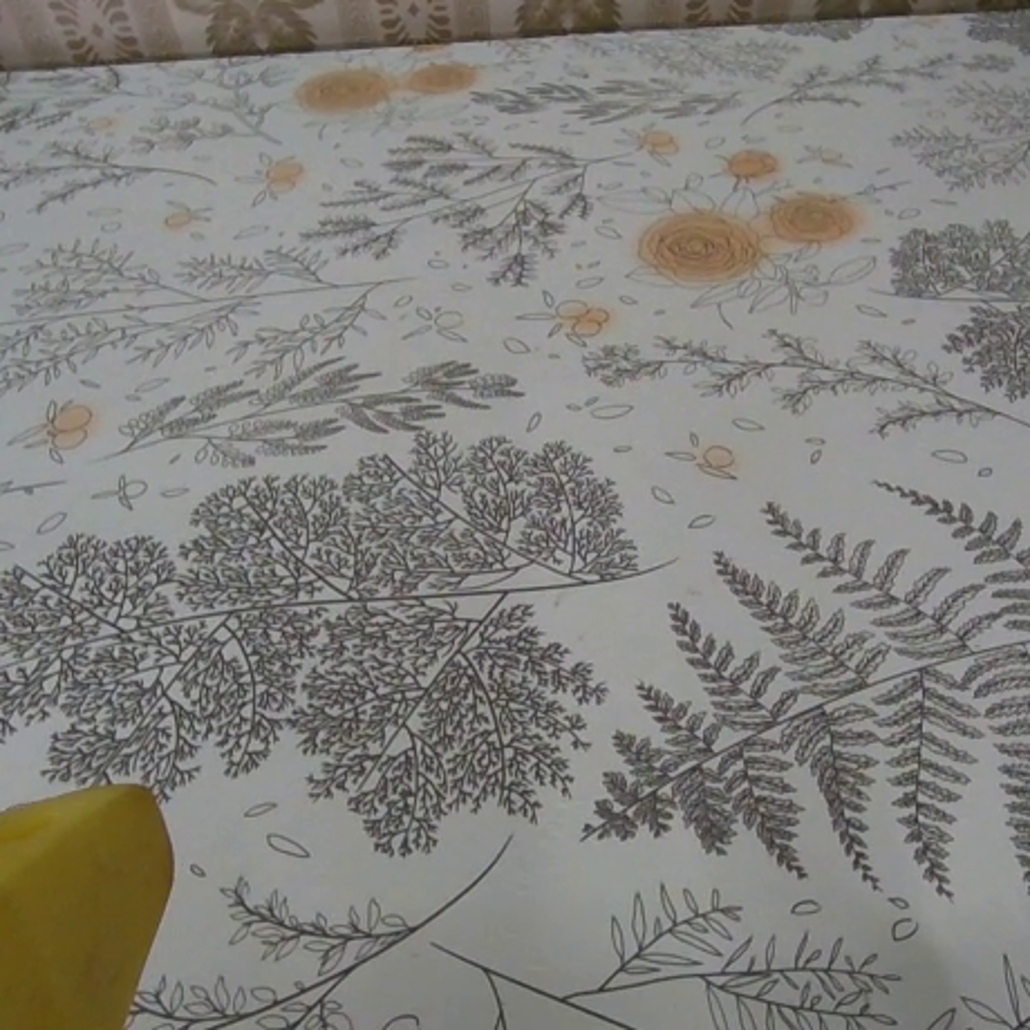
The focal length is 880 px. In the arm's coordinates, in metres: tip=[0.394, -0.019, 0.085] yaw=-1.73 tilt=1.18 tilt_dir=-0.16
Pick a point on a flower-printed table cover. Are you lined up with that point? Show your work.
Flower-printed table cover: pixel (598, 493)
Where the gripper would land if lowered straight down: (612, 992)
Offset right in the image: about 0.000 m
Offset up in the image: about 0.110 m
Image right, in the arm's axes = (cos(yaw), sin(yaw)) = (cos(-1.73), sin(-1.73)) = (-0.159, -0.987)
Image up, in the arm's axes = (-sin(yaw), cos(yaw)) = (0.987, -0.159)
Move = offset right * image right + offset up * image up = 0.000 * (-0.159, -0.987) + 0.110 * (0.987, -0.159) = (0.109, -0.017) m
Goal = tip + move = (0.394, -0.019) + (0.109, -0.017) = (0.503, -0.036) m
Length of the move = sqrt(0.109^2 + (-0.017)^2) = 0.110 m
Lined up (within 0.02 m)? 0.110 >= 0.02, so no
